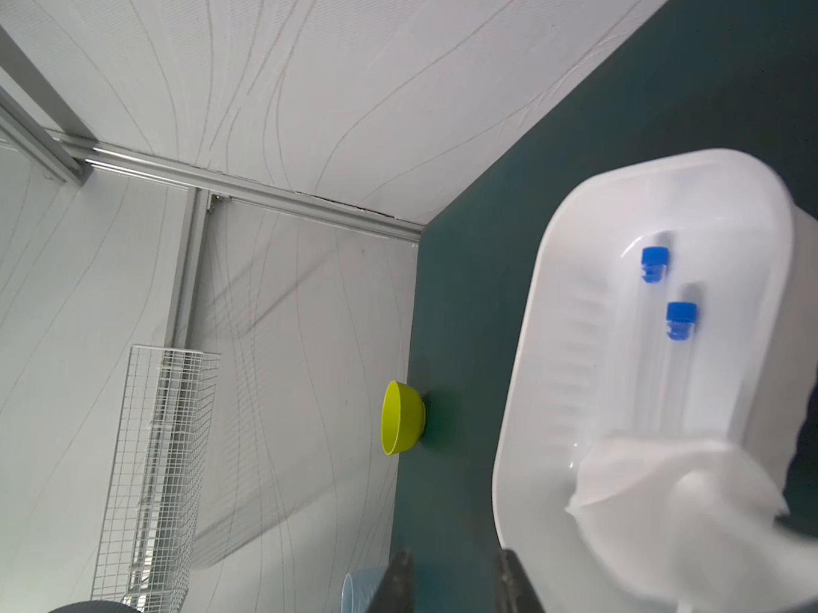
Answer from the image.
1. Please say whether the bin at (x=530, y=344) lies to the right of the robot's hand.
Yes.
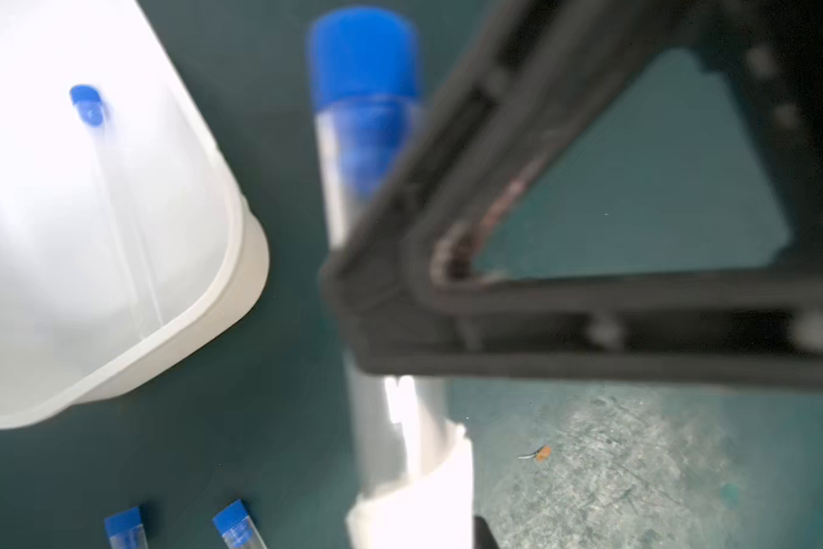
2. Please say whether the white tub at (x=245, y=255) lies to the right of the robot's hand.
No.
